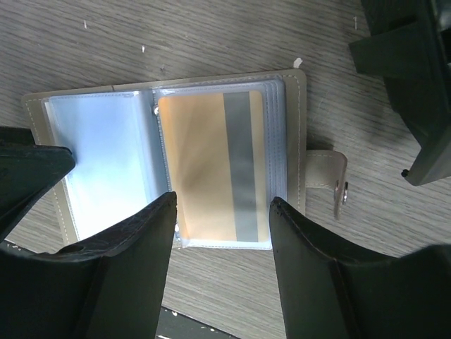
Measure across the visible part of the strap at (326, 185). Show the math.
True span: about 2.1 cm
Edges: (306, 185), (347, 185)
Span in pixels = 347 - 306 = 41 px
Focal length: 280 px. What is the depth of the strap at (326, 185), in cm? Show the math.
Distance from the camera = focal length * true span / span in pixels = 280 * 2.1 / 41 = 14.3 cm
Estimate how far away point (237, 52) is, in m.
0.137
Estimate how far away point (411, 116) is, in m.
0.102
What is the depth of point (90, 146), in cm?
15.6
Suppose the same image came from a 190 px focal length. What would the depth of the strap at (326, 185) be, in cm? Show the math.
Distance from the camera = focal length * true span / span in pixels = 190 * 2.1 / 41 = 9.7 cm
